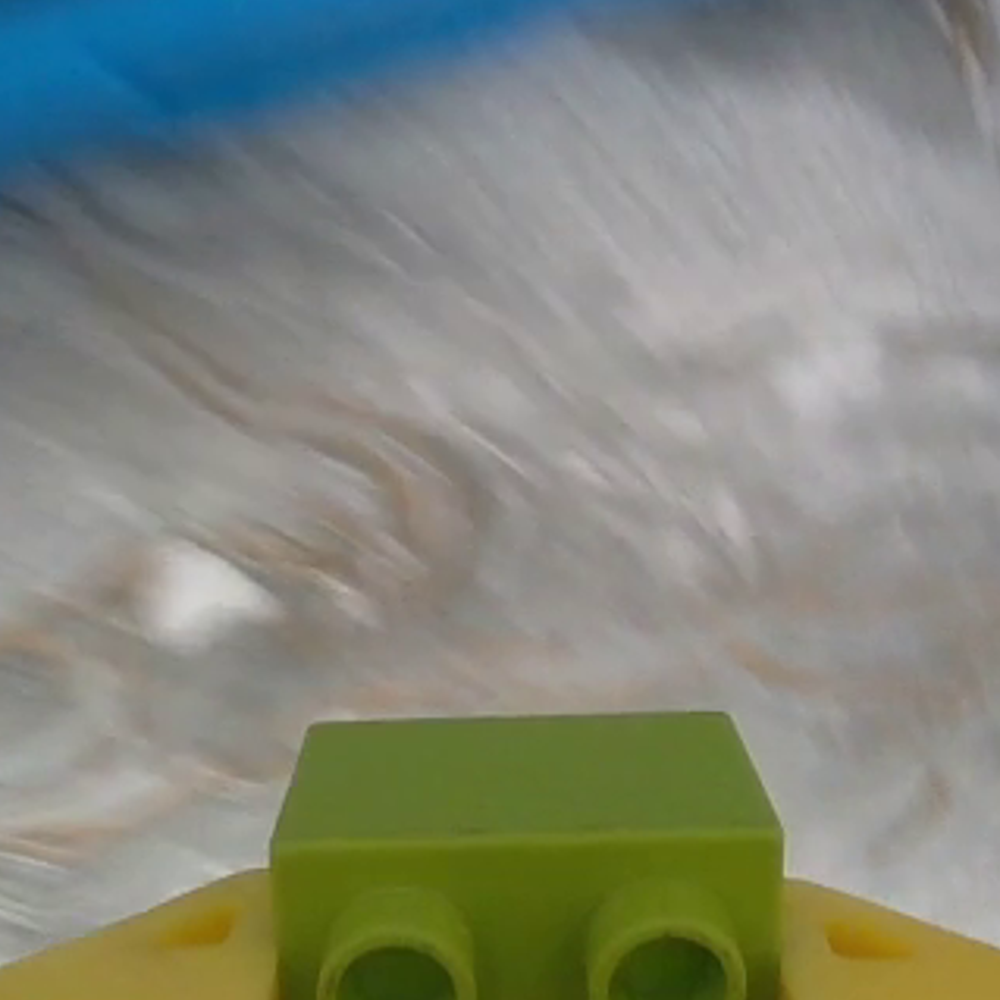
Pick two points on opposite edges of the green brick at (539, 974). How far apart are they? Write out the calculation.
Real size ≈ 3.1 cm
Opposite edges: (277, 974), (782, 974)
Apparent size = 782 - 277 = 505 px
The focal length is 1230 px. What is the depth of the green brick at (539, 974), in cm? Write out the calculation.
Distance = focal length * real size / apparent size = 1230 * 3.1 / 505 = 7.6 cm
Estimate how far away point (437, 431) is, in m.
0.241
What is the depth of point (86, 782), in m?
0.228
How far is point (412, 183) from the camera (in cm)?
24.3
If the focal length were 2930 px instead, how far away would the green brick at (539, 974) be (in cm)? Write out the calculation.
Distance = focal length * real size / apparent size = 2930 * 3.1 / 505 = 18.0 cm
